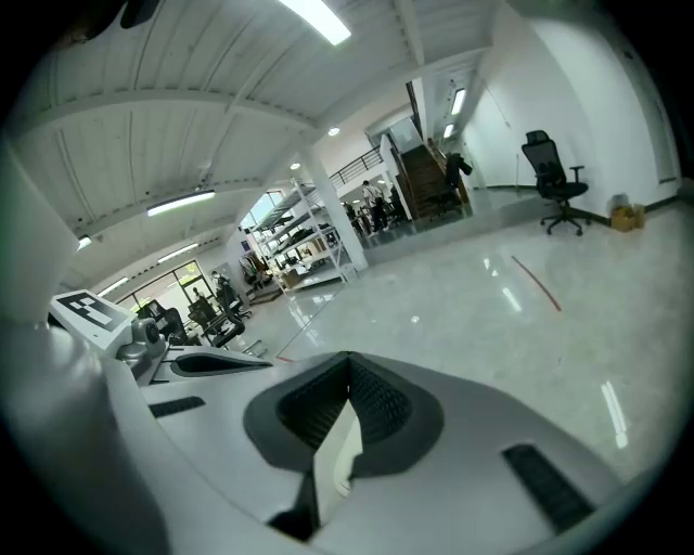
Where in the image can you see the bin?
(336, 463)

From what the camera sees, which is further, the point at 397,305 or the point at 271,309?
the point at 271,309

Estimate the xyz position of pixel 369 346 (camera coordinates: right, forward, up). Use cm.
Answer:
(14.5, 118.4, -54.6)

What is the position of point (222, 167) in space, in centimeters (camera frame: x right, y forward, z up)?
(-220.1, 209.9, 185.9)

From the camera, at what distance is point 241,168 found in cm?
244.7

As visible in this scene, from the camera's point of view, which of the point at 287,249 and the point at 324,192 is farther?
the point at 287,249

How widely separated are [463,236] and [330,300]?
7.487 ft

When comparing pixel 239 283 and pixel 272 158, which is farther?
pixel 239 283

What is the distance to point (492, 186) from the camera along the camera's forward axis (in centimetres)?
356.6

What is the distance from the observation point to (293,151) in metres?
2.584

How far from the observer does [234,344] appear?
242.2 centimetres

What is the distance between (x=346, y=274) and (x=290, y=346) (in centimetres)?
152.1

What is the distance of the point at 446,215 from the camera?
2.891 meters

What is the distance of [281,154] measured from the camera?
2.703 meters

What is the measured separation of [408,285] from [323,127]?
2.902 metres

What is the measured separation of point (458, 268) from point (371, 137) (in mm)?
7980

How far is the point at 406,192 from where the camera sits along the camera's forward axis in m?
3.803

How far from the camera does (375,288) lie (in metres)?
2.087
